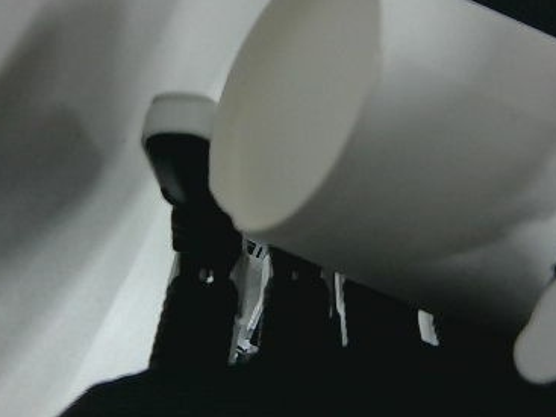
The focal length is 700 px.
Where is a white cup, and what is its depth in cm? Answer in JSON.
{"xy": [411, 141], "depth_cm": 10.5}
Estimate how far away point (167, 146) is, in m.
0.142
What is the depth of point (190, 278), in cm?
14.6
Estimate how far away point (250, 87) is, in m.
0.128
